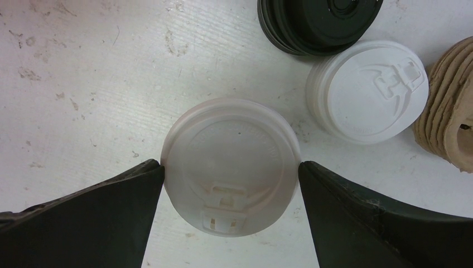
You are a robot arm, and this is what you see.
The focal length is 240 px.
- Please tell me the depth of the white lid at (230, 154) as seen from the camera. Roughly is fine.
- 6 inches
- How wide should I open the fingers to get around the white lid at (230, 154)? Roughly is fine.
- 3 inches
